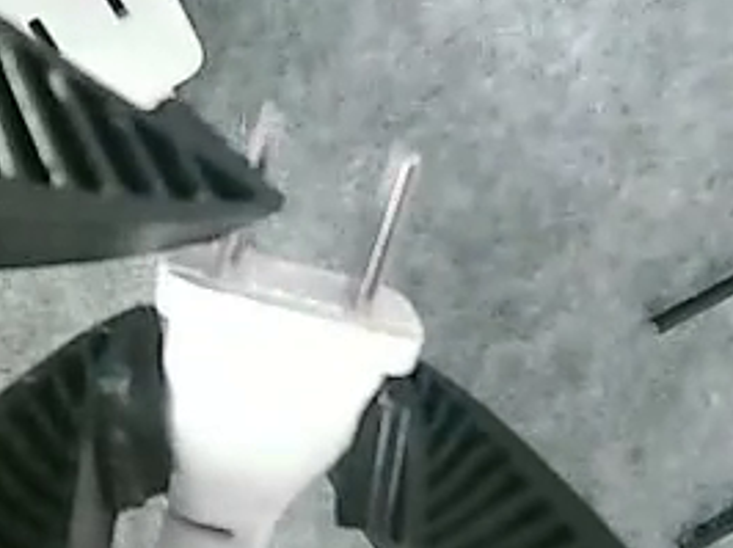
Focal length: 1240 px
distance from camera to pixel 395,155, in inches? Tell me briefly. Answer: Close to 9.0 inches.
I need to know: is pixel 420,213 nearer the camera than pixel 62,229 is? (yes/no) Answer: No.
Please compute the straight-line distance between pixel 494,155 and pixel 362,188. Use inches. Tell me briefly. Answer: The distance is about 1.0 inches.
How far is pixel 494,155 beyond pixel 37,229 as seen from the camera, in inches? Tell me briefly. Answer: About 6.0 inches further away.
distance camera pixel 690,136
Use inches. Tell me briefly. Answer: About 9.5 inches.
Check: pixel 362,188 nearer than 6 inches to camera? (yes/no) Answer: No.
